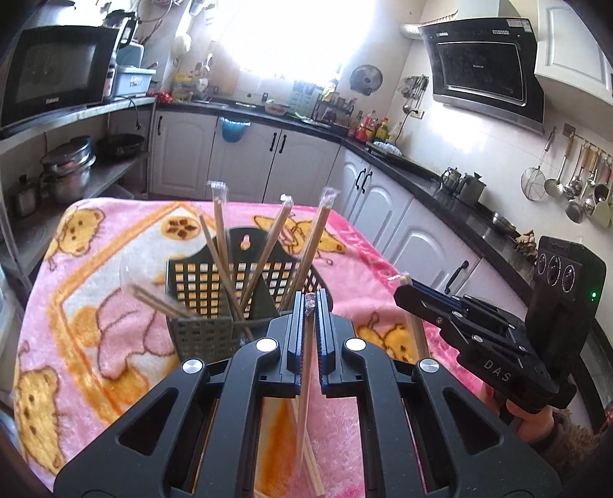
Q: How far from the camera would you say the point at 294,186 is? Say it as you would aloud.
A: one hundred sixty centimetres
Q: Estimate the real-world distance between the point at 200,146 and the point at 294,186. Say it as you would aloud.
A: sixty-nine centimetres
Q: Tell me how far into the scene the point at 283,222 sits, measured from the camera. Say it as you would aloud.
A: twenty-five centimetres
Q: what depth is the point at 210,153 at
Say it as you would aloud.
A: one hundred thirty-three centimetres
